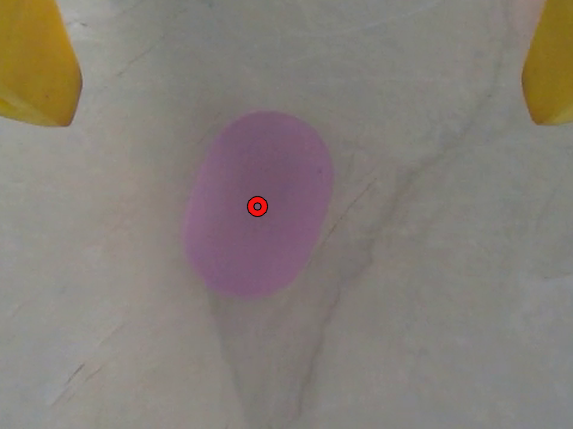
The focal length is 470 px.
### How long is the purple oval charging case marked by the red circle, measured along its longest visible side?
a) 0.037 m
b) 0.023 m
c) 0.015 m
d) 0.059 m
d

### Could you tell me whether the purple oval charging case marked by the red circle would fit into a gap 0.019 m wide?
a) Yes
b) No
b

